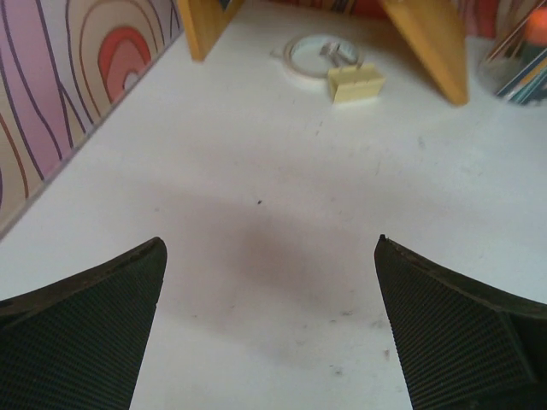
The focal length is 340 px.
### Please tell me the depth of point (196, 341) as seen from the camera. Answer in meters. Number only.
0.222

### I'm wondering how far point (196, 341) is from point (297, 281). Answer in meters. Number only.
0.081

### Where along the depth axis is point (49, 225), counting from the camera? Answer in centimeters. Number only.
27.1

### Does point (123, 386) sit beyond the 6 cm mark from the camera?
Yes.

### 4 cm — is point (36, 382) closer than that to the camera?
No.

